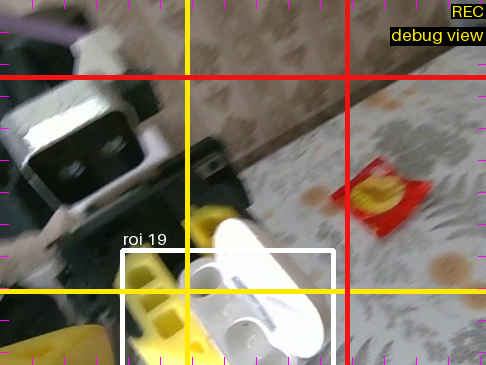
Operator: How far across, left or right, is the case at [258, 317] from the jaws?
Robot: 0.6 inches to the left
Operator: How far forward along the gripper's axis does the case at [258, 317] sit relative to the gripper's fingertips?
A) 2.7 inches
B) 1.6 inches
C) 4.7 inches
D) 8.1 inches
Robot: A
